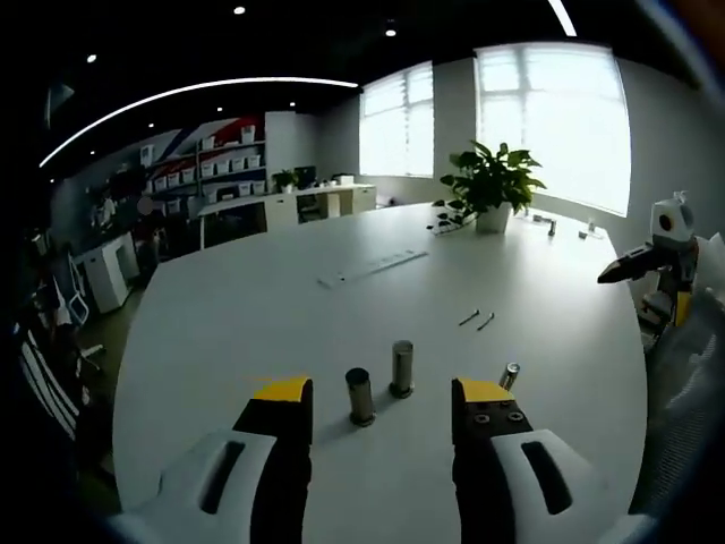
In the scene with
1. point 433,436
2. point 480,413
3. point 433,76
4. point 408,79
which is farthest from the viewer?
point 408,79

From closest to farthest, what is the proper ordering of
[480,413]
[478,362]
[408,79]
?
1. [480,413]
2. [478,362]
3. [408,79]

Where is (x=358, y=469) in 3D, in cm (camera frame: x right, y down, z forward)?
(-1.6, 16.3, 15.3)

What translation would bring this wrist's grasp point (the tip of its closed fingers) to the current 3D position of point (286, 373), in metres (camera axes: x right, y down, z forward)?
(-0.113, 0.057, 0.140)

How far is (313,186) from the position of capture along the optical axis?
11.455 feet

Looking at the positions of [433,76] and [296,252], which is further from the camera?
[433,76]

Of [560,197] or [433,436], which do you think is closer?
[433,436]

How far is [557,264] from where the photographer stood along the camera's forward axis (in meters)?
0.552

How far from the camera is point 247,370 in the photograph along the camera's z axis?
0.254m

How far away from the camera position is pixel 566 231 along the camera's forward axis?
0.957 meters

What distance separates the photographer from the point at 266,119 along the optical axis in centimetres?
404.1

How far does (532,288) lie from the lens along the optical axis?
432 millimetres

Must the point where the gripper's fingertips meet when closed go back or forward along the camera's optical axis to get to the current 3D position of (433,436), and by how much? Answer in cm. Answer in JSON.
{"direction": "forward", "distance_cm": 6.6}

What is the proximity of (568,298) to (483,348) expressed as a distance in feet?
0.913

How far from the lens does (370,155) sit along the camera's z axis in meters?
3.879

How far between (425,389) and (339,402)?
0.305 ft

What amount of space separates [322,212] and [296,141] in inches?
88.34

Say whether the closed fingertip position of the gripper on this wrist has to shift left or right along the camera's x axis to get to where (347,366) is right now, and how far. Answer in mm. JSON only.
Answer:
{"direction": "left", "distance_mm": 40}

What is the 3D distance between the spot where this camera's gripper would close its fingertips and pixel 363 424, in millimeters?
117

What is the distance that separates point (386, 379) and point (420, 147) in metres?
3.454

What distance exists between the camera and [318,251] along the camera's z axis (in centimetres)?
65.2

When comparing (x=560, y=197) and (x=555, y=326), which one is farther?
(x=560, y=197)

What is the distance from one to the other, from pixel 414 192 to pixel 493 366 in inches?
134.56

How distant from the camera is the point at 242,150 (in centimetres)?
400.4

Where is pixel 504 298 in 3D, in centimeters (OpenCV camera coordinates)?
(23.5, 4.1, 40.0)

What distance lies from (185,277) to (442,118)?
3.107 m

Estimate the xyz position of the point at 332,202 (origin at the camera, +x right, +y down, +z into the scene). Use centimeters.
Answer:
(-71.4, -117.1, 361.8)
